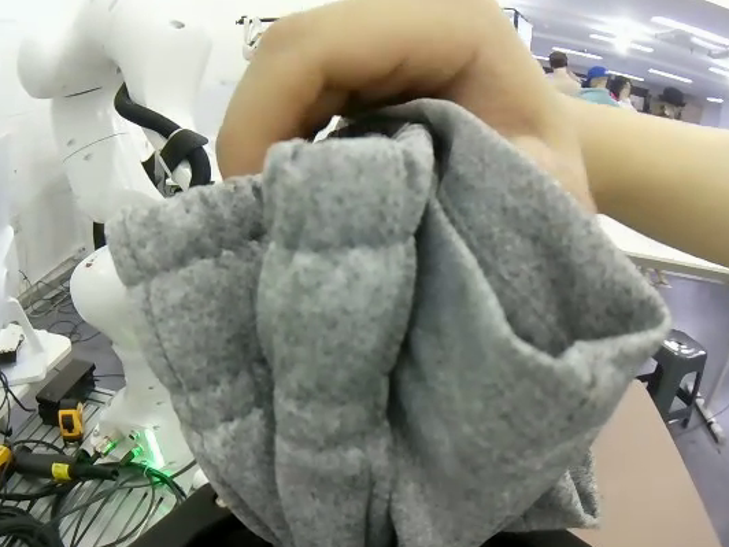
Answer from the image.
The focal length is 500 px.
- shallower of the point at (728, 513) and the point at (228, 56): The point at (728, 513)
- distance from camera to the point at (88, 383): 0.88 m
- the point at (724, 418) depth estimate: 2.04 m
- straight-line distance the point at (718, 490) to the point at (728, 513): 0.14 m
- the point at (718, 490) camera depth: 1.58 m
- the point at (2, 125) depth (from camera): 2.19 m
